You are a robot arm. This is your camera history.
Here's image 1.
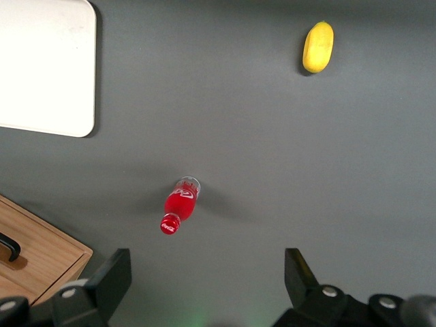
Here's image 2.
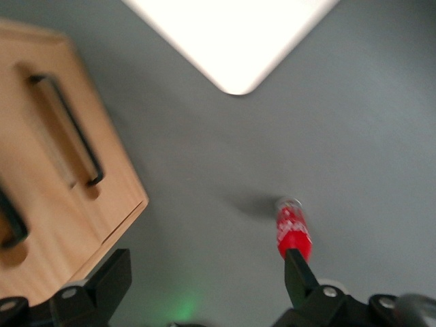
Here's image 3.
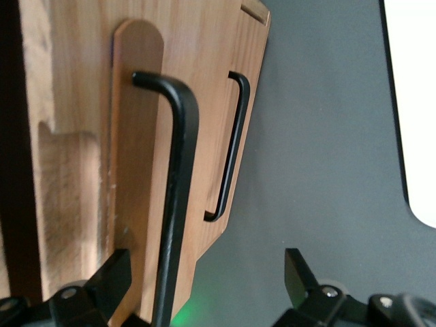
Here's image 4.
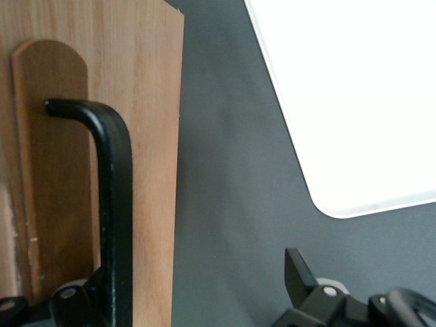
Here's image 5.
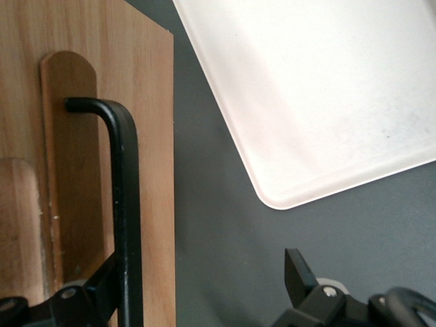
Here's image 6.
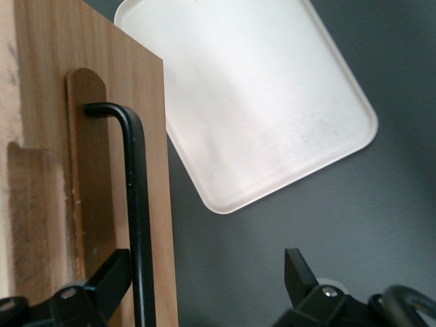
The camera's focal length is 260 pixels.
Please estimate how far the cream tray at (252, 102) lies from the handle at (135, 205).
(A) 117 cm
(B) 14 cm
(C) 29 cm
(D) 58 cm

(C)

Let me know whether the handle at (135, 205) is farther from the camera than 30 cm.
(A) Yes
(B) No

(B)

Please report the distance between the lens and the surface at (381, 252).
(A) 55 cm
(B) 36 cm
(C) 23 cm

(B)

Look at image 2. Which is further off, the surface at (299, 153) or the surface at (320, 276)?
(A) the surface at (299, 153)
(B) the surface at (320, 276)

(B)

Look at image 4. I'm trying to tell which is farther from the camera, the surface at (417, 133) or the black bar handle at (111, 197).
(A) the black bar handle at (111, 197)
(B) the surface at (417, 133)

(B)

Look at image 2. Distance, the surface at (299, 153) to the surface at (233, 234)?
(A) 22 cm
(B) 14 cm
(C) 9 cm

(A)

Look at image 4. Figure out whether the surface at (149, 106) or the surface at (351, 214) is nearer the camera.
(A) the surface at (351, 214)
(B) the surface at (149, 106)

(B)

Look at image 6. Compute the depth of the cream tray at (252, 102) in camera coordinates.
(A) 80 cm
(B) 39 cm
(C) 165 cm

(B)

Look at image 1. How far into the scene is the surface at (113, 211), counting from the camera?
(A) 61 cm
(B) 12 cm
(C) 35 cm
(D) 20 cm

(A)

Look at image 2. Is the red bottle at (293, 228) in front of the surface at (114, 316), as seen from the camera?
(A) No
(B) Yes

(B)

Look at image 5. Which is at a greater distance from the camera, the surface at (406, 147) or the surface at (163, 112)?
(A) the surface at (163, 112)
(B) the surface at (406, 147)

(B)

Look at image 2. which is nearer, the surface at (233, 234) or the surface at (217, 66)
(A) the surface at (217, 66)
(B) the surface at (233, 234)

(A)

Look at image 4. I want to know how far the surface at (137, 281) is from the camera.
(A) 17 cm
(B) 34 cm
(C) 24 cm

(A)

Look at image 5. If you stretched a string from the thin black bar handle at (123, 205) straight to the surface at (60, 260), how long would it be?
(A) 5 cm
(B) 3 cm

(A)

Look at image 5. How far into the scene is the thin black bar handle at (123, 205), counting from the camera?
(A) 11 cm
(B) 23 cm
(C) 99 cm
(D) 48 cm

(A)

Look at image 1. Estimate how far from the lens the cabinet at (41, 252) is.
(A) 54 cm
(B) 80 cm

(A)

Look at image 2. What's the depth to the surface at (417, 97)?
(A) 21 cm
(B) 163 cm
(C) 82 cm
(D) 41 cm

(D)

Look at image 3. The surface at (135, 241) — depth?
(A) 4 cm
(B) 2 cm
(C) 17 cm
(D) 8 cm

(C)

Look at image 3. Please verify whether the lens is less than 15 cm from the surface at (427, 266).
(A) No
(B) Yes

(A)

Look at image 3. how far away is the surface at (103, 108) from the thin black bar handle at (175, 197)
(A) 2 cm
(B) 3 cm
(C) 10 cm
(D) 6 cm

(D)

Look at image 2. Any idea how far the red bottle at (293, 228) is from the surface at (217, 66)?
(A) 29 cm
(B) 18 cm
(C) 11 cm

(A)

